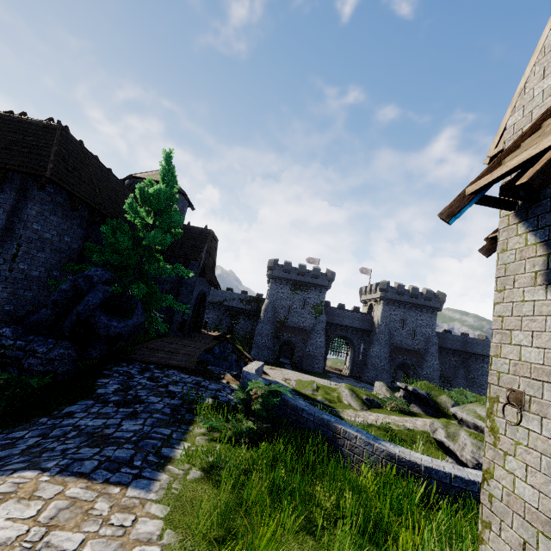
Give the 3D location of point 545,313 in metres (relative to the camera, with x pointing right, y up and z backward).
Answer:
(3.15, -0.45, -3.21)

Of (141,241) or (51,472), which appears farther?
(141,241)

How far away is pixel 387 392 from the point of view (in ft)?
66.6

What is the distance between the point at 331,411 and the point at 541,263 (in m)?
15.0

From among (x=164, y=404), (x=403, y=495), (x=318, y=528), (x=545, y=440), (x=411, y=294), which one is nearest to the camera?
(x=545, y=440)

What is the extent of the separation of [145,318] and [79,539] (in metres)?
10.4

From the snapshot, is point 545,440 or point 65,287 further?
point 65,287

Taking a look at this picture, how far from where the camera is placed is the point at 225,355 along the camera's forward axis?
55.4 feet

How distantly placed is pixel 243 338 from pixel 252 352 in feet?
13.8

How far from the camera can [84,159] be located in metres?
13.0

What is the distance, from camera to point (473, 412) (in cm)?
1145

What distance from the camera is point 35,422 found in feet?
19.4

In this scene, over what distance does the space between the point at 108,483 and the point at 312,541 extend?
9.25 feet

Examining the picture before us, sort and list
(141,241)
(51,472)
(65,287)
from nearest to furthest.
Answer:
(51,472), (65,287), (141,241)

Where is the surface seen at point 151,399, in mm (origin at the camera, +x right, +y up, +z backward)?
(-3274, -3251, -7250)

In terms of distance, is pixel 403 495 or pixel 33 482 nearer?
pixel 33 482

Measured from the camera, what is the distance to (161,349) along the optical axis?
13.6 m

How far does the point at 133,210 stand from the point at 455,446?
16.8m

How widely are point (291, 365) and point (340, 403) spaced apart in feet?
91.0

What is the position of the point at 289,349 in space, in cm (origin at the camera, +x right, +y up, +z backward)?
(278, -1439, -5388)

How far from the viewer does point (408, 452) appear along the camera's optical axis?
5.27 metres

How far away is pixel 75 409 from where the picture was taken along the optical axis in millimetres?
6430

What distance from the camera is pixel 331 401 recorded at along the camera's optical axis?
1798cm
